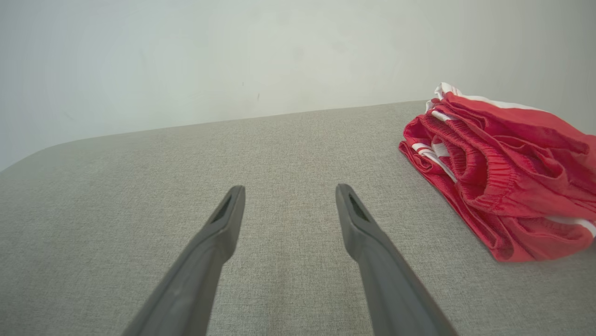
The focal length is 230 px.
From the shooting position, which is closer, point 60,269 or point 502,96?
point 60,269

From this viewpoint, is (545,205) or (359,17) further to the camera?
(359,17)

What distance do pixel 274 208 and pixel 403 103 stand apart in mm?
373

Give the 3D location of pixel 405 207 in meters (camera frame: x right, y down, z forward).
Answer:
(0.103, 0.022, 0.219)

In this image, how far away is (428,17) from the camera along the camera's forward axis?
1.633 feet

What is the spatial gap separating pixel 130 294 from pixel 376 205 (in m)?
0.24

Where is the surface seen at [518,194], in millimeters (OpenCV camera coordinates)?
(158, 6, 158)

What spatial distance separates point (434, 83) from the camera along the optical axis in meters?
0.58

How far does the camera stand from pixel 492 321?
5.78 inches

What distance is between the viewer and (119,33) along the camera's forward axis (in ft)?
1.72

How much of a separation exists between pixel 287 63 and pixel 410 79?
31.5 centimetres

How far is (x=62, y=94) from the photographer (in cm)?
61.0

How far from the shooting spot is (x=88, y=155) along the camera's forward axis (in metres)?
0.39

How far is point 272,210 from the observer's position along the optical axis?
0.23 meters

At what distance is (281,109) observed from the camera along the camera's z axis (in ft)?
2.06

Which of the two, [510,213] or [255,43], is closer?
[510,213]

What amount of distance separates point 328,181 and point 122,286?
8.71 inches

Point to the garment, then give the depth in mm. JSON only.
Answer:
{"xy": [503, 172], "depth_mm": 159}
